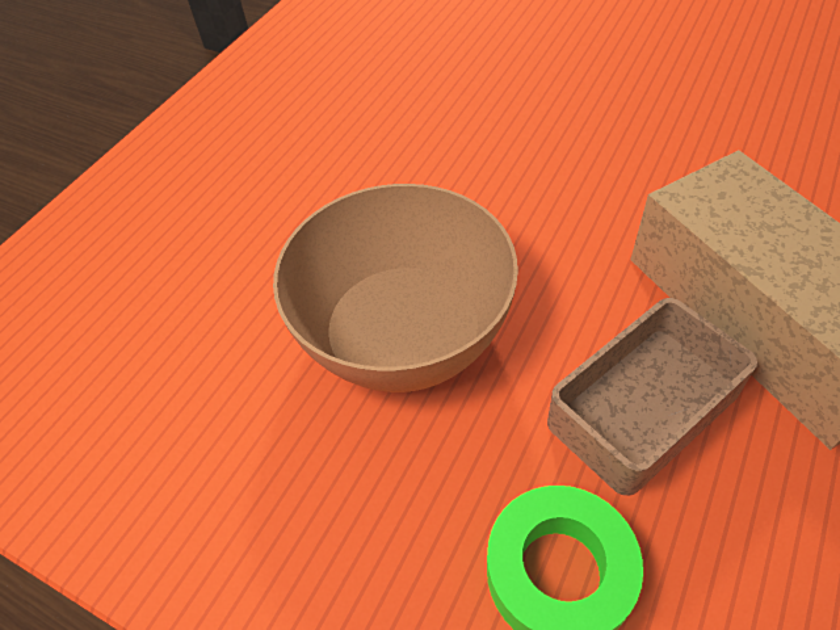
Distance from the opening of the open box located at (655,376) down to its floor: 23 millimetres
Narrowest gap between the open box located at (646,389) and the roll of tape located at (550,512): 15 millimetres
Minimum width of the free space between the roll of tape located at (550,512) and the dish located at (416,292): 60 millimetres
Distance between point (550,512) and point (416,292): 141 millimetres
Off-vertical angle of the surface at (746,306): 0°
